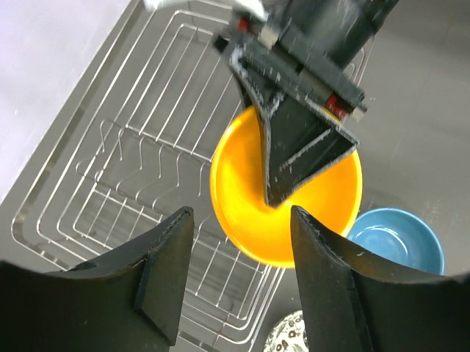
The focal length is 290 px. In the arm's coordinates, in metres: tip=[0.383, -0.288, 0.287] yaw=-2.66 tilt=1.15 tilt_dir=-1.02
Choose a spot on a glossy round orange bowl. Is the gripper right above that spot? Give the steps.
Glossy round orange bowl: at (257, 227)
Spot straight below the gripper: (258, 229)
Gap right in the image ≈ -0.002 m
Gap up in the image ≈ 0.001 m
Image right, in the arm's axes = (cos(yaw), sin(yaw)) = (cos(-2.66), sin(-2.66)) = (-0.886, -0.463)
Image up, in the arm's axes = (-sin(yaw), cos(yaw)) = (0.463, -0.886)
Move = gap right × image right + gap up × image up = -0.002 × (-0.886, -0.463) + 0.001 × (0.463, -0.886) = (0.002, 0.000) m
Goal = tip + move = (0.383, -0.288) + (0.002, 0.000) = (0.385, -0.288) m
Distance to move = √(0.002² + 0.000²) = 0.002 m
Lined up (within 0.02 m)? 0.002 < 0.02, so yes
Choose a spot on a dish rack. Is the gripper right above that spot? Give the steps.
Dish rack: at (129, 159)
Spot straight below the gripper: (258, 229)
Gap right in the image ≈ -0.215 m
Gap up in the image ≈ 0.124 m
Image right, in the arm's axes = (cos(yaw), sin(yaw)) = (cos(-2.66), sin(-2.66)) = (-0.886, -0.463)
Image up, in the arm's axes = (-sin(yaw), cos(yaw)) = (0.463, -0.886)
Move = gap right × image right + gap up × image up = -0.215 × (-0.886, -0.463) + 0.124 × (0.463, -0.886) = (0.248, -0.010) m
Goal = tip + move = (0.383, -0.288) + (0.248, -0.010) = (0.631, -0.298) m
Distance to move = √(0.248² + (-0.010)²) = 0.248 m
Lined up (within 0.02 m)? 0.248 ≥ 0.02, so no
